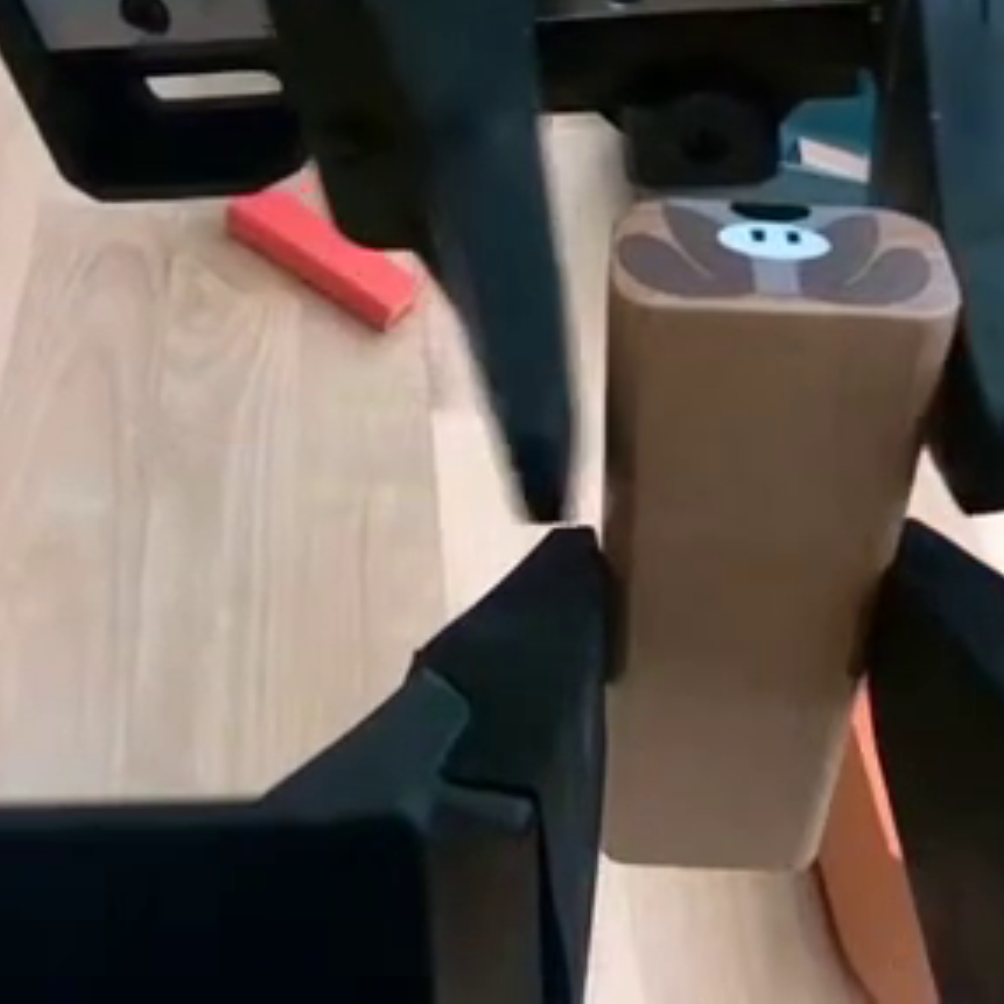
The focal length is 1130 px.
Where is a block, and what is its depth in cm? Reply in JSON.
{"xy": [767, 515], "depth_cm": 9.2}
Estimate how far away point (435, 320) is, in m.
0.444
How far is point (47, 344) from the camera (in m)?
0.375
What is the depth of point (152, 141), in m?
0.164
